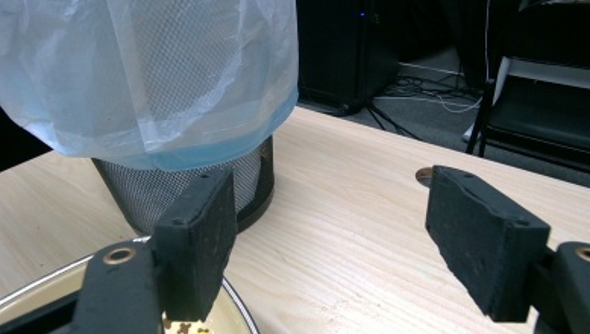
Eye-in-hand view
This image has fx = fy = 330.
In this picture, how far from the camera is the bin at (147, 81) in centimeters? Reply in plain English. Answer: It's 23.9cm away.
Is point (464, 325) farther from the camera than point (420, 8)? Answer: no
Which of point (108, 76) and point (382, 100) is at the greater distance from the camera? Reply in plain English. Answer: Point (382, 100) is farther.
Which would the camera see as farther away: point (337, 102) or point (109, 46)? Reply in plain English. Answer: Point (337, 102).
